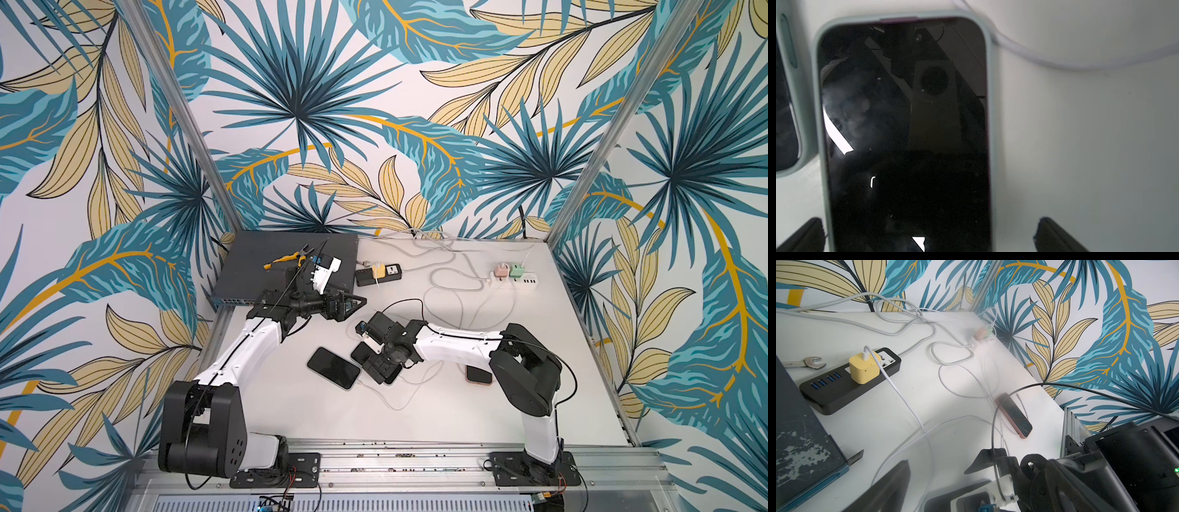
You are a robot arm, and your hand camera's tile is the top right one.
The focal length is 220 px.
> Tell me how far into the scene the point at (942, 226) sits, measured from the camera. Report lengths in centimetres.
around 10.1 centimetres
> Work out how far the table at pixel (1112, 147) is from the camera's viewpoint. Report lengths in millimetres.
around 123 millimetres
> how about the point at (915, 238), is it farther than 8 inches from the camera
no
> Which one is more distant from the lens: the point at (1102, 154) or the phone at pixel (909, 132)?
the point at (1102, 154)
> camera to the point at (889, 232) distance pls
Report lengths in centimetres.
around 9.5 centimetres
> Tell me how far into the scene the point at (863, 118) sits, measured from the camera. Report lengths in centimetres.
around 8.5 centimetres
